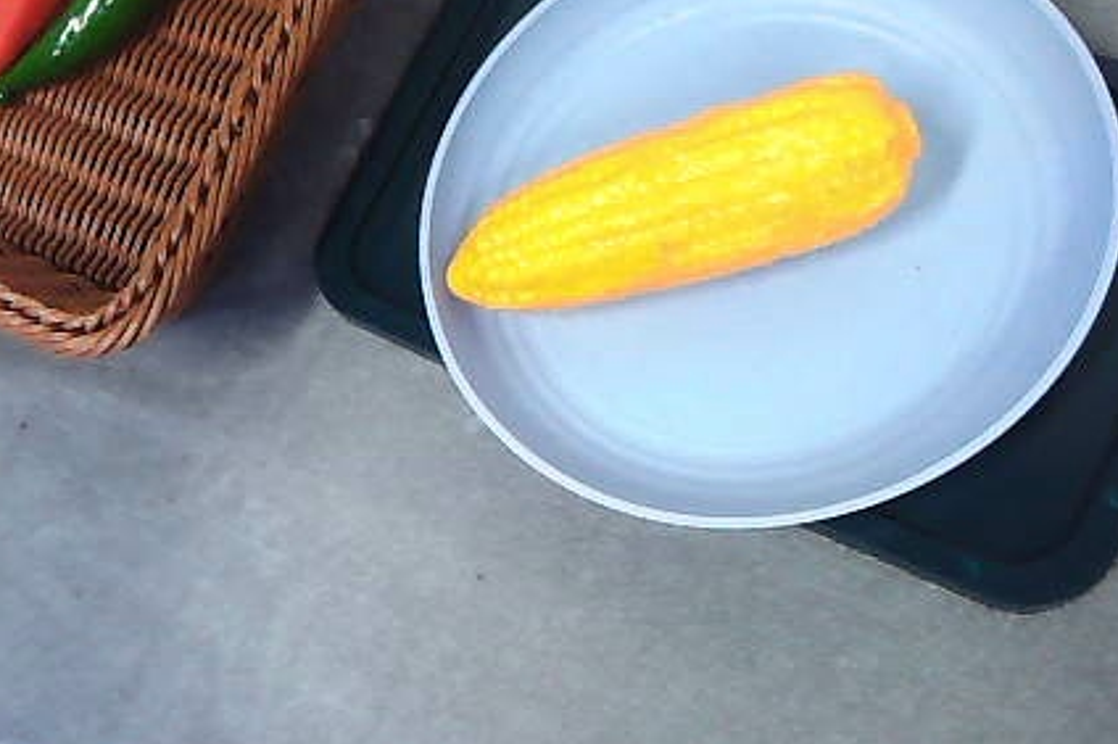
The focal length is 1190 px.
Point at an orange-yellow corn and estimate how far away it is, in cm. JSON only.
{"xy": [689, 191], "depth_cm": 33.5}
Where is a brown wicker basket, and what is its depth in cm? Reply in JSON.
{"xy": [61, 180], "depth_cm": 45.0}
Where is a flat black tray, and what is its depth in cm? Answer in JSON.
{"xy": [1027, 523], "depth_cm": 33.0}
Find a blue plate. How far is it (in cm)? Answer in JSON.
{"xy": [813, 389], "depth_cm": 35.3}
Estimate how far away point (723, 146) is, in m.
0.33
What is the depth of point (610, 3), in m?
0.39
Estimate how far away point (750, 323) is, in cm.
36.3
